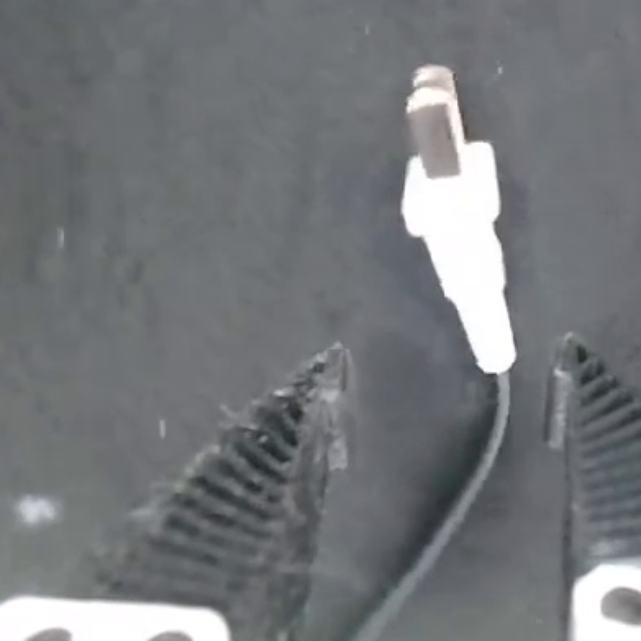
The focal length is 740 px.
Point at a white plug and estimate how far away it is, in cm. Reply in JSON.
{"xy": [451, 197], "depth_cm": 12.1}
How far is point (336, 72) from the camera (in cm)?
12.3
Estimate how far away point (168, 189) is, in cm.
12.3
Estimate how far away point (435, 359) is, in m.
0.142
